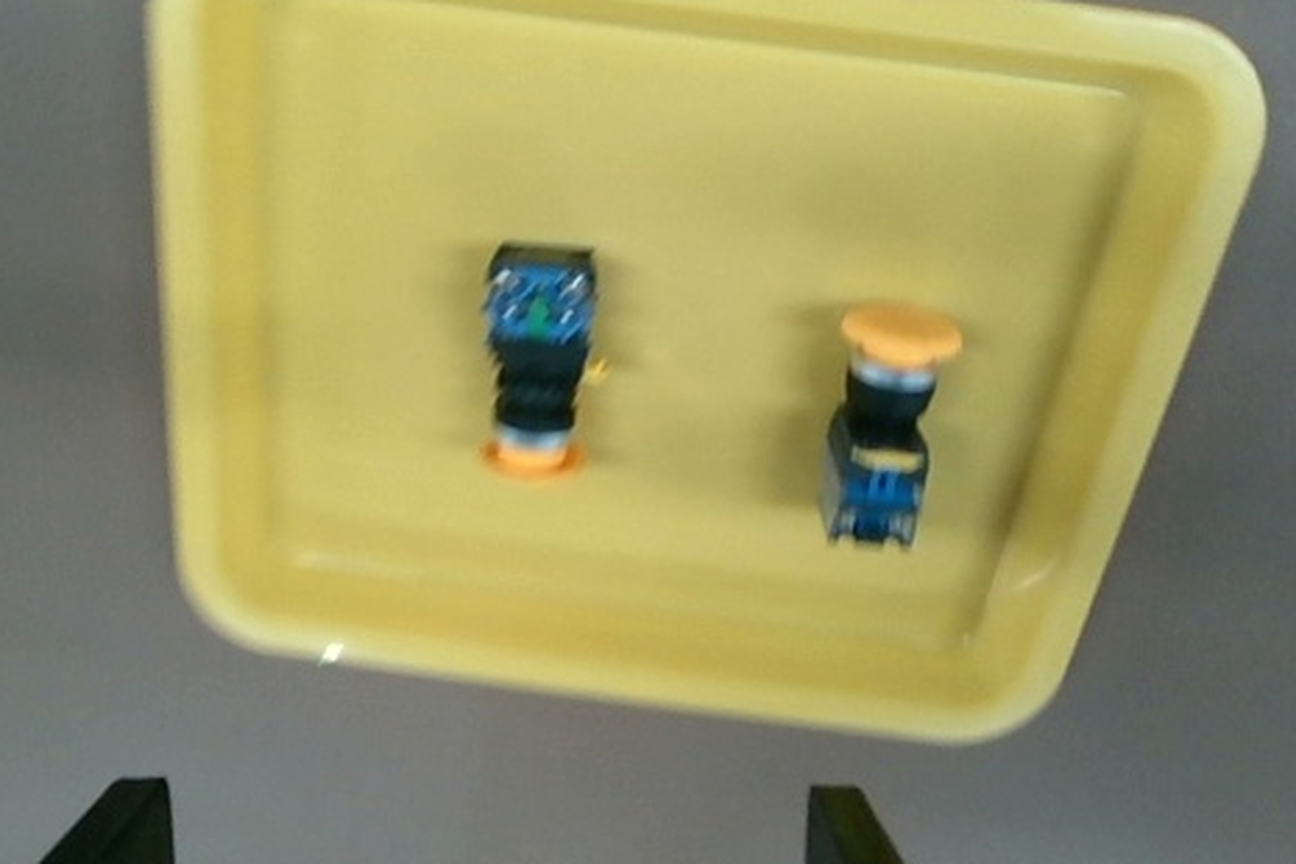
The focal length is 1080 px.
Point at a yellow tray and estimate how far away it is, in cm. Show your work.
Location: (778, 149)
Opposite edges: (163, 266), (1169, 392)
Span in pixels = √((1169 - 163)² + (392 - 266)²) = 1014 px
Real span ≈ 33.2 cm
Depth = focal length · real span / span in pixels = 1080 · 33.2 / 1014 = 35.4 cm
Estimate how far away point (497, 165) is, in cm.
35.8
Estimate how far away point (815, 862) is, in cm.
14.2
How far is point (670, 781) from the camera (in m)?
0.462
